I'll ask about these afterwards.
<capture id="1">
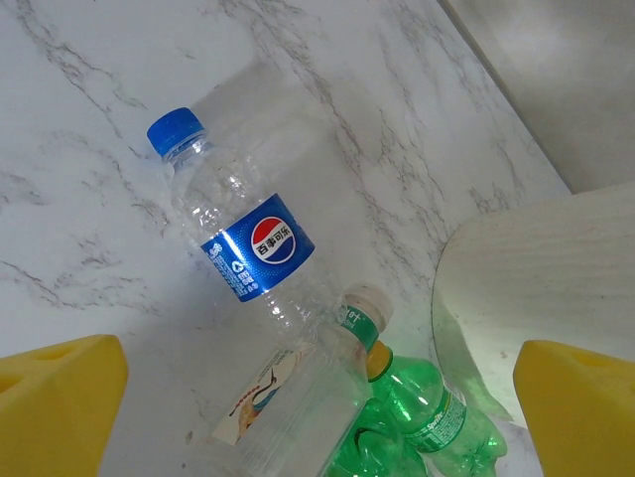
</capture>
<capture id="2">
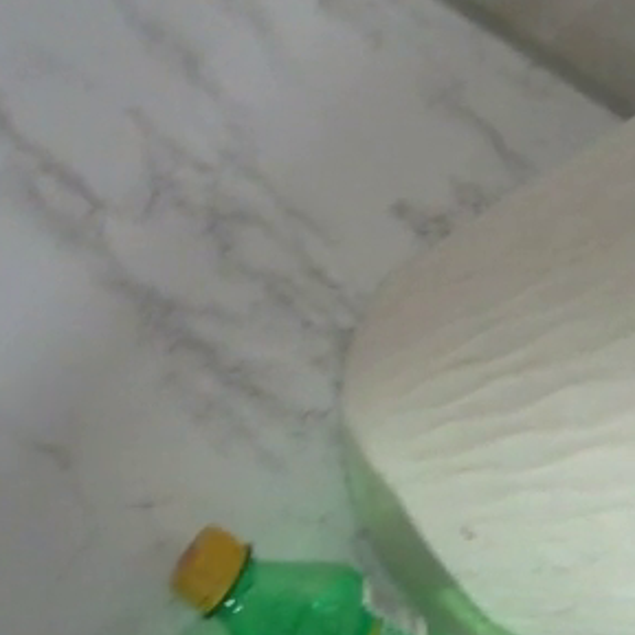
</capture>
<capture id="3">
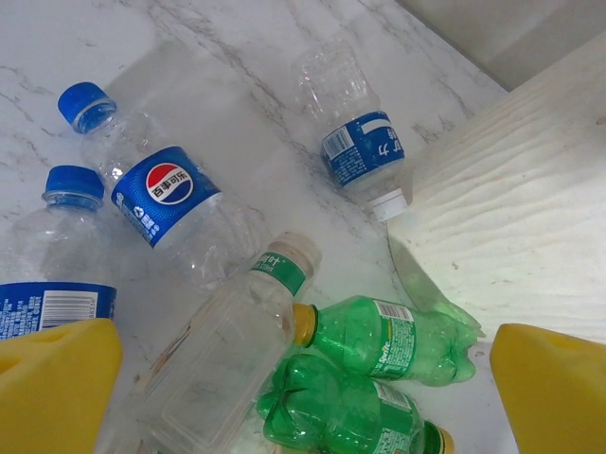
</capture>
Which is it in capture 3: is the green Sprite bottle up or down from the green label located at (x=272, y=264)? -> Down.
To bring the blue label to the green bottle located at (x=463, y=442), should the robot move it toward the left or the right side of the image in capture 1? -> Right.
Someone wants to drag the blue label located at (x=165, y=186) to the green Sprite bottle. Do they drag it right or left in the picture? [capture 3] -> Right.
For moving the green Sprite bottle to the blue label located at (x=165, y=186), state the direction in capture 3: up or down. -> Up.
